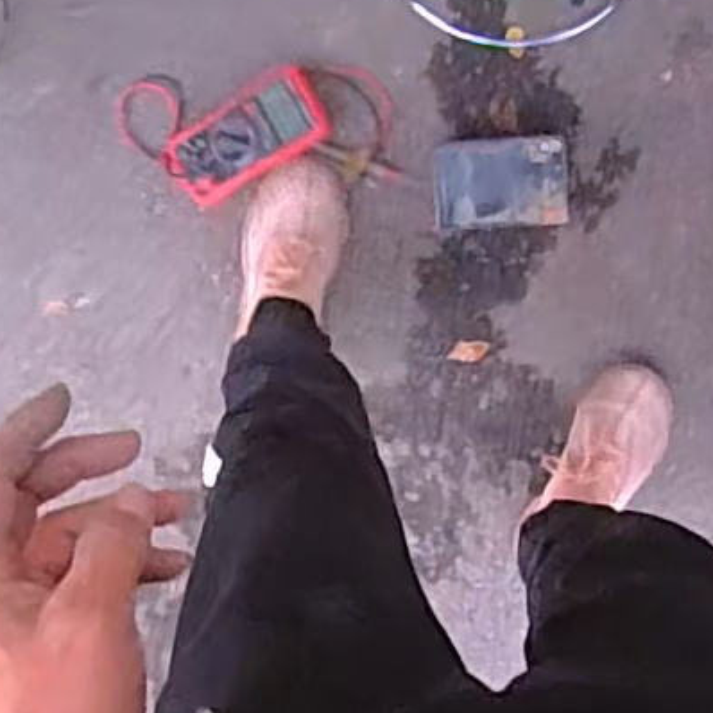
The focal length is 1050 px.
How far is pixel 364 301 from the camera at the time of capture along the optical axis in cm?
127.4

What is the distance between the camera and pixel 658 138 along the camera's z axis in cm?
118.3

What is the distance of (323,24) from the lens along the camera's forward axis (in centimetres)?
120.3

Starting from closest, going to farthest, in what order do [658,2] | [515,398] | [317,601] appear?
[317,601] < [658,2] < [515,398]

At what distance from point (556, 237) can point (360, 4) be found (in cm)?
35.5

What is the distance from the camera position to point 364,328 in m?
1.281

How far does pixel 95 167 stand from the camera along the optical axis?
4.291 ft

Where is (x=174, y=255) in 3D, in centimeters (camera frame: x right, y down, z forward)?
(-21.7, -12.6, 131.7)

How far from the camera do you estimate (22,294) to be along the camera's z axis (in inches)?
53.73

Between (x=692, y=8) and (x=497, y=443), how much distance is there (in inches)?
22.54

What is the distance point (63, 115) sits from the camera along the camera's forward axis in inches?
51.03

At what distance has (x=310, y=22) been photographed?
120.5 centimetres

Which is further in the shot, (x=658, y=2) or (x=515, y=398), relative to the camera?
(x=515, y=398)

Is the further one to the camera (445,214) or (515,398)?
(515,398)

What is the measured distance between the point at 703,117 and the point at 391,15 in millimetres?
382

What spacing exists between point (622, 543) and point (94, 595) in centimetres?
52.5

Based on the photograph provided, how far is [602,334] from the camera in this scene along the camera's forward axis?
126.1 cm

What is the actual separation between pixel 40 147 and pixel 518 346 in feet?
2.052

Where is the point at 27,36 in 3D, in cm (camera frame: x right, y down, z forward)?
(-38.2, -37.8, 127.2)

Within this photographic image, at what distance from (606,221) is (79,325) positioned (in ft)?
2.166

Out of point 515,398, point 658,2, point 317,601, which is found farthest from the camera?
point 515,398

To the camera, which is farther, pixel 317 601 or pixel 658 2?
pixel 658 2

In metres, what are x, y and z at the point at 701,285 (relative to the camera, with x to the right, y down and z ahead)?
(0.417, -0.085, 1.222)
